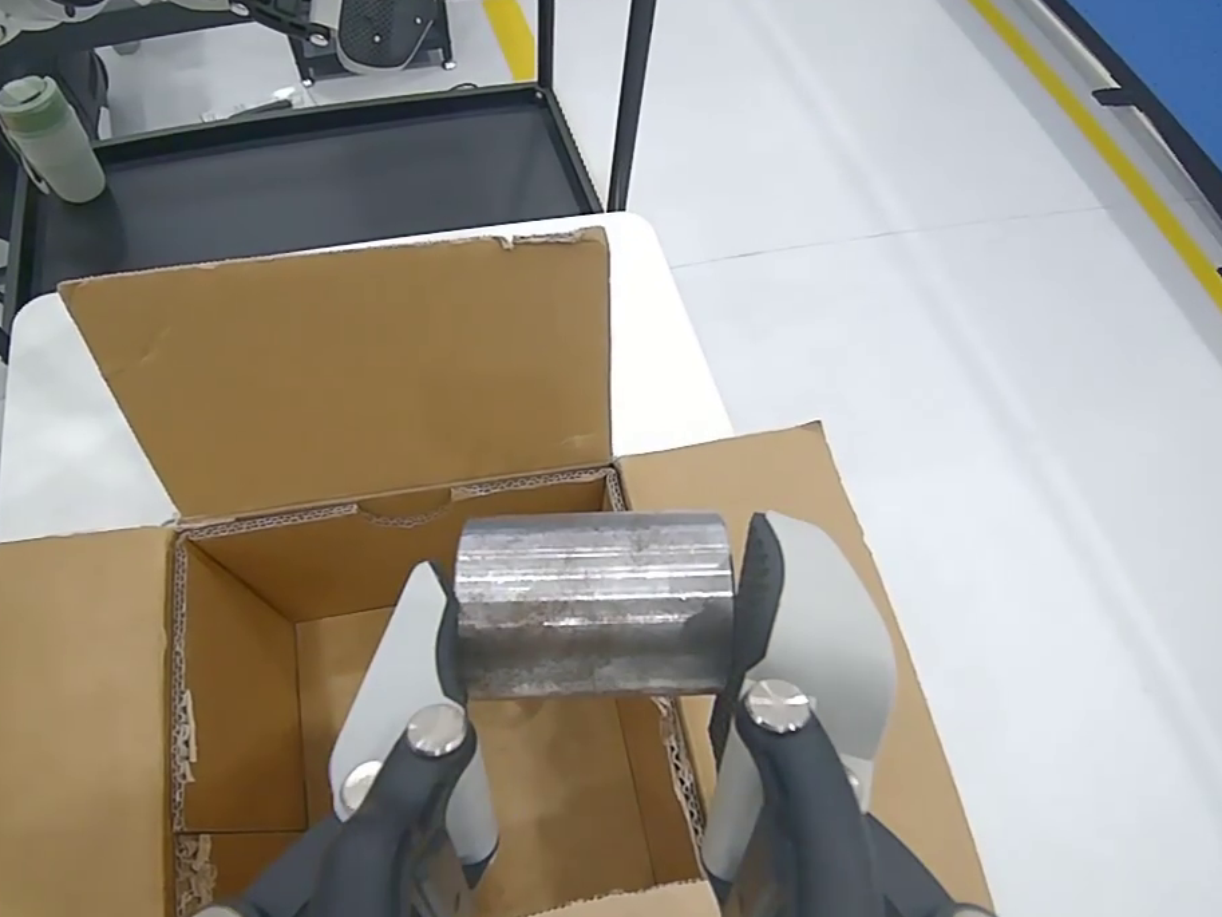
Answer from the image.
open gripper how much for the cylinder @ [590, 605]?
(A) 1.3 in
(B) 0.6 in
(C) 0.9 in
A
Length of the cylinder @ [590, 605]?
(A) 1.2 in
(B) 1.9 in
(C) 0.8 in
B
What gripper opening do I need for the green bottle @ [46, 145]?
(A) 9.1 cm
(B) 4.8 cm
A
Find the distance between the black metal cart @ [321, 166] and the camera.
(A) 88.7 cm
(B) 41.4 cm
A
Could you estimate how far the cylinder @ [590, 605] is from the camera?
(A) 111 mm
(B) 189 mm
A
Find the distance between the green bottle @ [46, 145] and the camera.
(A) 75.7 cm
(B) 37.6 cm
A
